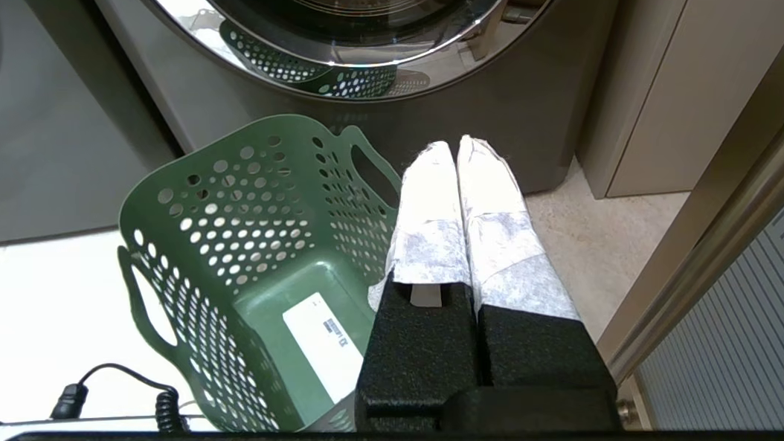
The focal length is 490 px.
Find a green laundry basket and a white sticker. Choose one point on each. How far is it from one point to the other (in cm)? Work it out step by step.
Green laundry basket: at (256, 224), depth ≈ 72.1 cm
White sticker: at (326, 345), depth ≈ 73.2 cm
Difference in the image plane ≈ 21.1 cm
Depth difference = 73.2 - 72.1 = 1.1 cm
Straight-line distance = √(difference in the image plane² + depth difference²) = √(21.1² + 1.1²) = 21.1 cm
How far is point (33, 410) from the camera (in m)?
0.700
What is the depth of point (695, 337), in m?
0.444
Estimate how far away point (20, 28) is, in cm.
58.7
